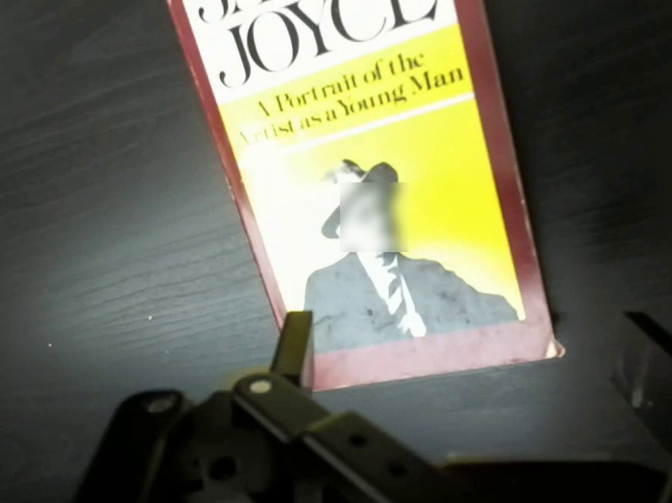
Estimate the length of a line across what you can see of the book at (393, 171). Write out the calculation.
Physical size ≈ 11.1 cm
Opposite edges: (237, 207), (512, 144)
Size in the image = √((512 - 237)² + (207 - 144)²) = 282 px
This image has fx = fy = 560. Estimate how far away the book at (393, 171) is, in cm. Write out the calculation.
Depth = focal length · physical size / size in the image = 560 · 11.1 / 282 = 22.0 cm
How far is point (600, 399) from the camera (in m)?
0.220
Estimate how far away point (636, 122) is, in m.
0.186
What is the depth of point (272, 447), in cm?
10.3
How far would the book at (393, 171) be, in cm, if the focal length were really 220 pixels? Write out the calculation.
Depth = focal length · physical size / size in the image = 220 · 11.1 / 282 = 8.7 cm
